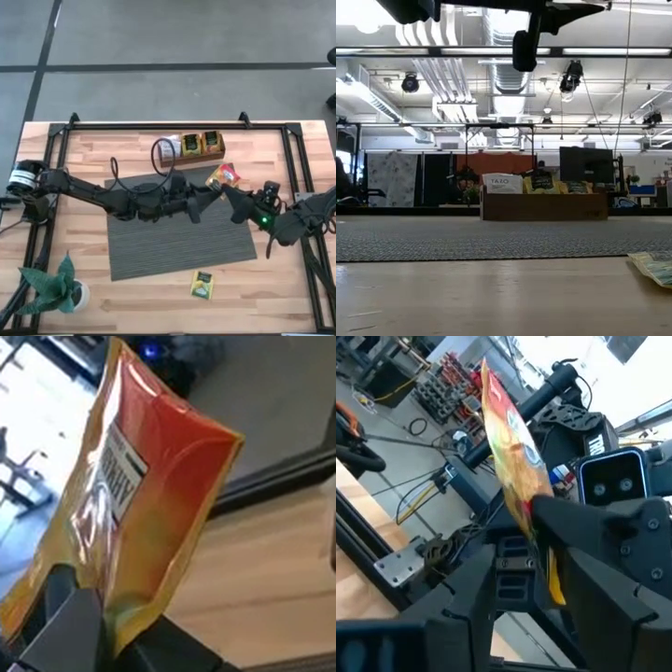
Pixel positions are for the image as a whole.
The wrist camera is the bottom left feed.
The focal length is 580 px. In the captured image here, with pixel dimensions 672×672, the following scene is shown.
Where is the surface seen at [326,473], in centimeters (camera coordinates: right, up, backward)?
(15.4, 3.0, -61.6)

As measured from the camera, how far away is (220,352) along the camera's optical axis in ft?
12.707

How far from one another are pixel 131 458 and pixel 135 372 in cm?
2.1

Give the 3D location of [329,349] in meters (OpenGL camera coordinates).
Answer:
(0.707, 0.693, -2.783)

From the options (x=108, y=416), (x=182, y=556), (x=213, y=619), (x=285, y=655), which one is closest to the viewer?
(x=182, y=556)

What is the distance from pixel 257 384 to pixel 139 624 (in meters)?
3.155

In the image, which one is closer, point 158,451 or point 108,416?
point 158,451

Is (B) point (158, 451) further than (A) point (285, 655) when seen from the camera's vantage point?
No

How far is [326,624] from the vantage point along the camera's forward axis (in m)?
0.499

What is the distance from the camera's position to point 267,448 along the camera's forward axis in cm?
262.5

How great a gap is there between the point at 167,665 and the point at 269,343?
135.72 inches

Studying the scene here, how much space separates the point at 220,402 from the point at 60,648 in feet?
11.158

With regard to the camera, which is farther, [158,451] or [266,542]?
[266,542]

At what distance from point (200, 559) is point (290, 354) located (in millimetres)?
2568

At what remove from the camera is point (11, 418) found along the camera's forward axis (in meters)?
4.448

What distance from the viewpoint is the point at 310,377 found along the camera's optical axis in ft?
9.047

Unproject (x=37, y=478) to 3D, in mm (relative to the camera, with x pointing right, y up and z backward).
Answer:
(-1037, 207, -4508)

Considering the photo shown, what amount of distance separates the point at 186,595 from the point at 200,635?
0.252 ft

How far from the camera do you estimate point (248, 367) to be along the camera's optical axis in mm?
3405

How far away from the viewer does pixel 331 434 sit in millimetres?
2334

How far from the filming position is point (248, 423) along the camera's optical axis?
294.3 cm

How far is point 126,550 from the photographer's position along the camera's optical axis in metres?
0.098

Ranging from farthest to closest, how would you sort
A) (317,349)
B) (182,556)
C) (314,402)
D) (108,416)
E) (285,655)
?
(317,349), (314,402), (285,655), (108,416), (182,556)
